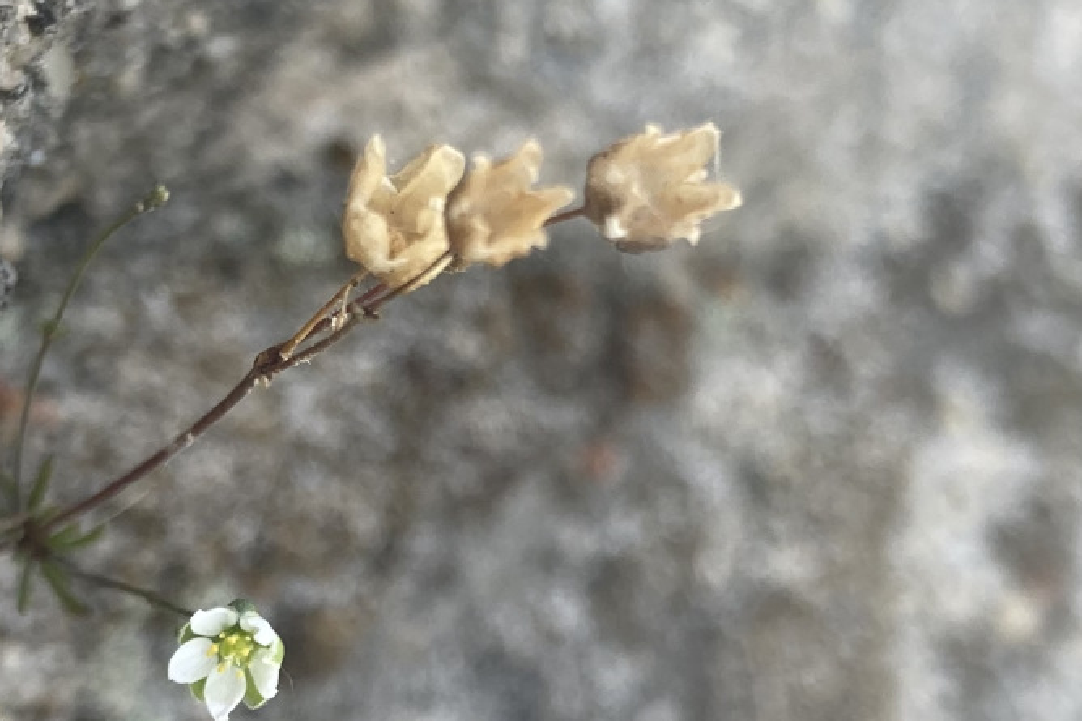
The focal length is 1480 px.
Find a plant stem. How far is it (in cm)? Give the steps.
Position in the image: (247, 388)
Edge pixels: (46, 532), (449, 256)
Size in pixels = sqrt((449 - 46)^2 + (532 - 256)^2) = 488 px
Real size ≈ 2.2 cm
Distance from the camera = focal length * real size / size in pixels = 1480 * 2.2 / 488 = 6.7 cm
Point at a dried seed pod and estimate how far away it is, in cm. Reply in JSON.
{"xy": [656, 188], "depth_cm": 6.7}
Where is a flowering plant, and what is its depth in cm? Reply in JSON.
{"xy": [396, 260], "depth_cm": 6.6}
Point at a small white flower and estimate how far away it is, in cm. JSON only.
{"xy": [227, 658], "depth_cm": 6.9}
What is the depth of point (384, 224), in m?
0.065
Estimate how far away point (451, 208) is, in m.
0.065
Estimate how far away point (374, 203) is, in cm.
6.6
